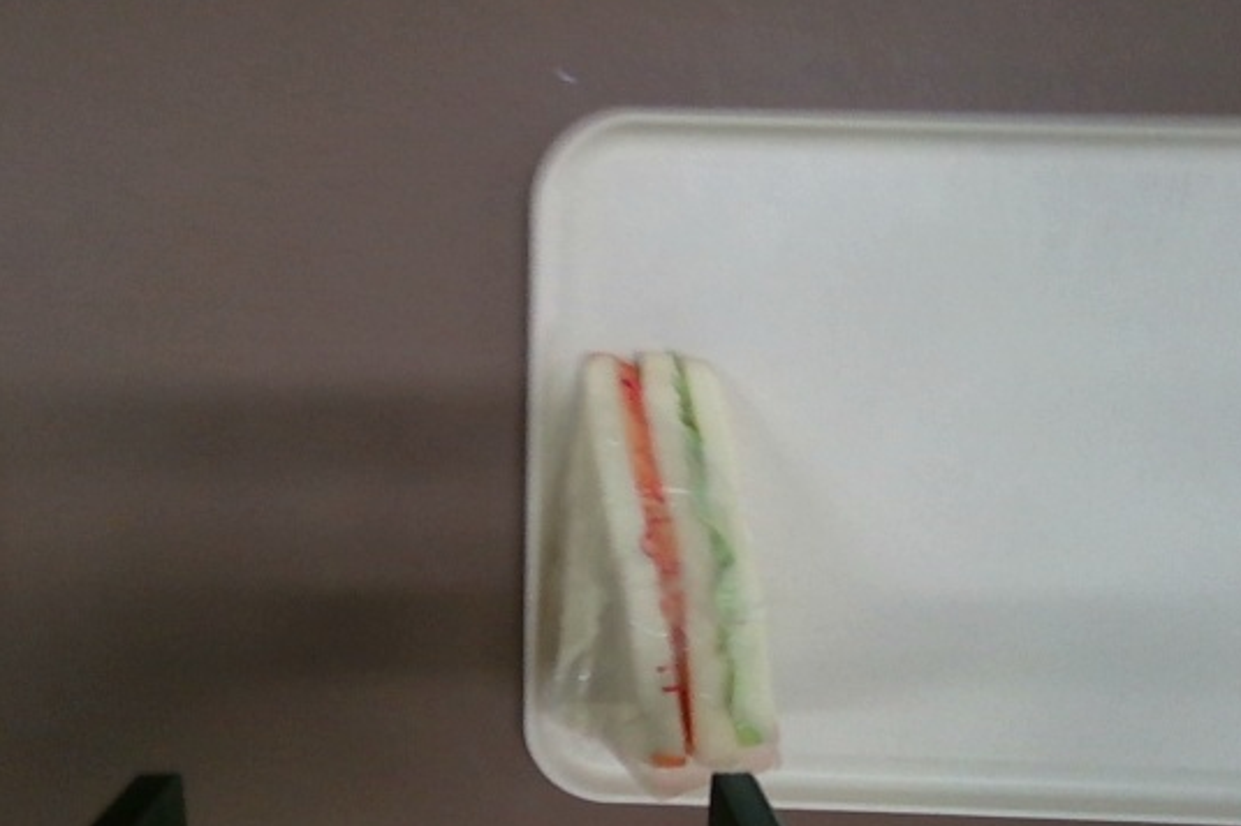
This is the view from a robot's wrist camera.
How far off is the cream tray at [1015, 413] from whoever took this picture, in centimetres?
That's 32.9 centimetres.
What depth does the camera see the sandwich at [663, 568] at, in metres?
The camera is 0.283 metres from the sandwich at [663, 568].
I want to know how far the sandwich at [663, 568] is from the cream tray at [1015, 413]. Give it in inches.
Around 6.0 inches, point to point.
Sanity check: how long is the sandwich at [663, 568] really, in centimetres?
That's around 15.2 centimetres.
